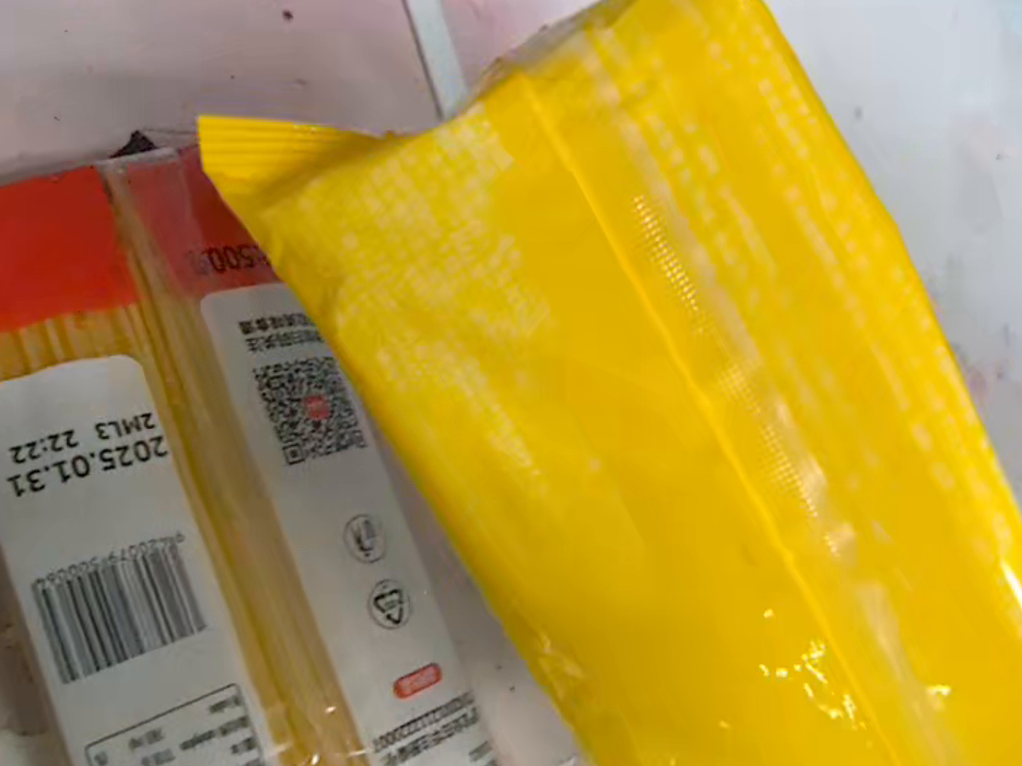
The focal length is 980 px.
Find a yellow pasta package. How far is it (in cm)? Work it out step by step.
Location: (602, 279)
Opposite edges: (558, 704), (1005, 483)
Apparent span = sqrt((1005 - 558)**2 + (704 - 483)**2) = 499 px
True span ~ 7.2 cm
Depth = focal length * true span / apparent span = 980 * 7.2 / 499 = 14.1 cm
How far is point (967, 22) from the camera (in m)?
0.505
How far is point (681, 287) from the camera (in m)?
0.129
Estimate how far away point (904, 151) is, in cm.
44.0
